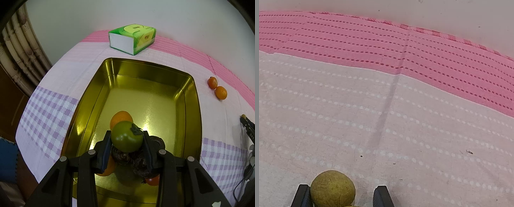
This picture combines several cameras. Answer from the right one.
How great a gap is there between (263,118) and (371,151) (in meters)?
0.088

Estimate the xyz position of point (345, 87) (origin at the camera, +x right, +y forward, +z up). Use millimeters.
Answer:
(-36, 194, 14)

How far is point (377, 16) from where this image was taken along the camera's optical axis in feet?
1.085

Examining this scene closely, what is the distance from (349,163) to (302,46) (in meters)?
0.171

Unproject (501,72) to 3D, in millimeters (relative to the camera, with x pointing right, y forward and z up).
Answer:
(163, 274, 48)

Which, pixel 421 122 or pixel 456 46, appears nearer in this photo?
pixel 421 122

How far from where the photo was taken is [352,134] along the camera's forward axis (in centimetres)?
15.4

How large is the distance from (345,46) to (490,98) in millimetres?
176

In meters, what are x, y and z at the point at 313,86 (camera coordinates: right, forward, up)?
(-0.065, 0.188, 0.016)

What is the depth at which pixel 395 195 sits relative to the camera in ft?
0.407

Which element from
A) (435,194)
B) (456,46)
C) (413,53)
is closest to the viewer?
(435,194)

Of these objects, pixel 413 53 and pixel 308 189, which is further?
pixel 413 53

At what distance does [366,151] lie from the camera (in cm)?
14.5

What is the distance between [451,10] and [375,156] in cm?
26.6

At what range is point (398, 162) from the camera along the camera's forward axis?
14.3cm

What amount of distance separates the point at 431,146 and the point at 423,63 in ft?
0.383

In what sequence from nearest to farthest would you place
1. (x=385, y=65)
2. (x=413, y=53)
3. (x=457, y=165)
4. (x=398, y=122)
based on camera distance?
(x=457, y=165)
(x=398, y=122)
(x=385, y=65)
(x=413, y=53)

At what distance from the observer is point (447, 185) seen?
0.447ft

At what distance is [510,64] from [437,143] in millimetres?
227

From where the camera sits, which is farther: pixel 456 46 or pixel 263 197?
pixel 456 46

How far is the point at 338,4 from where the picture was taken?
0.325m

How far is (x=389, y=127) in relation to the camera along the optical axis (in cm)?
16.5

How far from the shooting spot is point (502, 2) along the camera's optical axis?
0.911 feet
